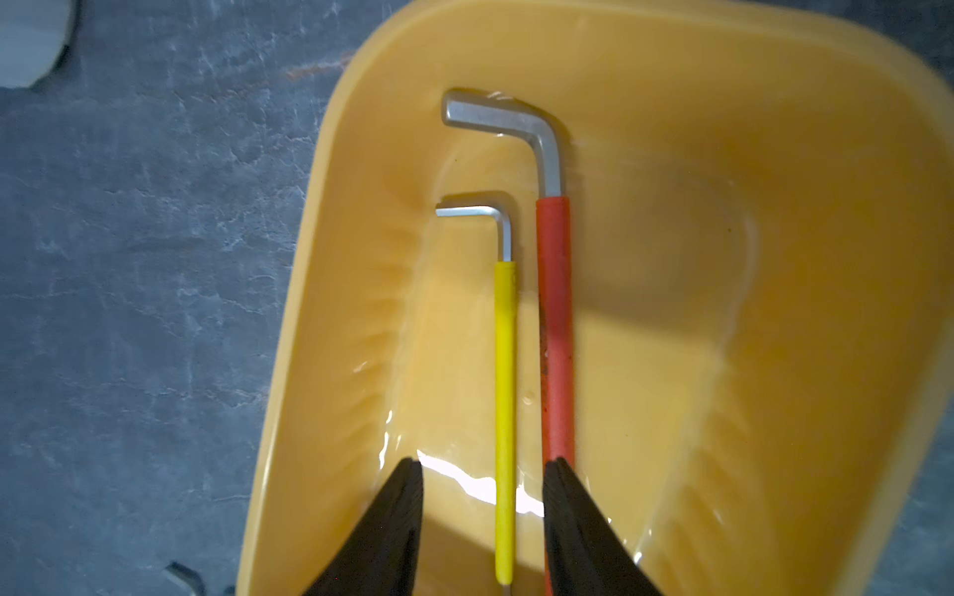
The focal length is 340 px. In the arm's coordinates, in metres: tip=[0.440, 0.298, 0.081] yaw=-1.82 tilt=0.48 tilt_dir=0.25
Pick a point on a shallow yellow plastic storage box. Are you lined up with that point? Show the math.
Shallow yellow plastic storage box: at (760, 131)
Spot straight below the gripper: (508, 409)
Gap right in the picture ≈ 0.080 m
Gap up in the picture ≈ 0.097 m
Picture right, in the arm's axes = (cos(yaw), sin(yaw)) = (cos(-1.82), sin(-1.82)) = (-0.247, -0.969)
Picture up, in the arm's axes = (-sin(yaw), cos(yaw)) = (0.969, -0.247)
Move = gap right × picture right + gap up × picture up = 0.080 × (-0.247, -0.969) + 0.097 × (0.969, -0.247) = (0.074, -0.101) m
Target = tip + move = (0.440, 0.298) + (0.074, -0.101) = (0.514, 0.197) m
Distance to move = √(0.074² + (-0.101)²) = 0.125 m
Lined up (within 0.02 m)? 0.125 ≥ 0.02, so no
